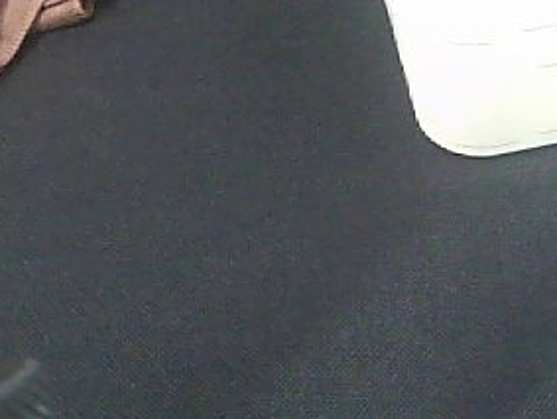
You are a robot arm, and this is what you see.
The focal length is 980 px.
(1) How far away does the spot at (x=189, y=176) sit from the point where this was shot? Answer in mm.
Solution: Around 467 mm.
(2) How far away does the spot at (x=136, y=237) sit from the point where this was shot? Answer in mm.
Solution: Around 451 mm.
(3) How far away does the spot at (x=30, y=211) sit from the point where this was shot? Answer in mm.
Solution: Around 470 mm.
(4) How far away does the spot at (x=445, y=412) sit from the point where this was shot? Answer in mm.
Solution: Around 373 mm.
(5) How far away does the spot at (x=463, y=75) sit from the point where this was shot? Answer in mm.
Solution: Around 397 mm.
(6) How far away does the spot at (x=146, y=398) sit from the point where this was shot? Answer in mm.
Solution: Around 401 mm.
